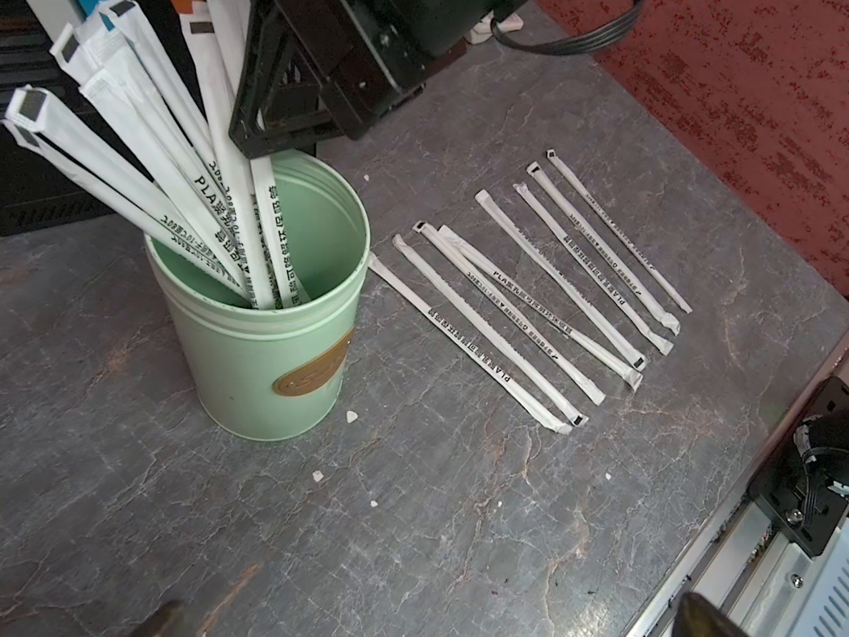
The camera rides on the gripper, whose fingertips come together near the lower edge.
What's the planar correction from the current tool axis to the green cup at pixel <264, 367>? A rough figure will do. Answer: Left by 0.09 m, down by 0.03 m
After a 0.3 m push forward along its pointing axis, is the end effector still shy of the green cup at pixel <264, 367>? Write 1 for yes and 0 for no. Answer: 0
